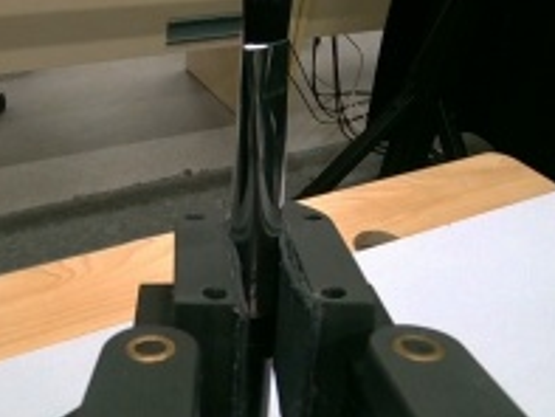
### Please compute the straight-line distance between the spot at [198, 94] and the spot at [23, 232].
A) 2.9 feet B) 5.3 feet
A

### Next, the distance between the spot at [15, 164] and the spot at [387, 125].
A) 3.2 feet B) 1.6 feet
A

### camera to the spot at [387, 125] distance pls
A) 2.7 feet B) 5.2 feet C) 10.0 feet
B

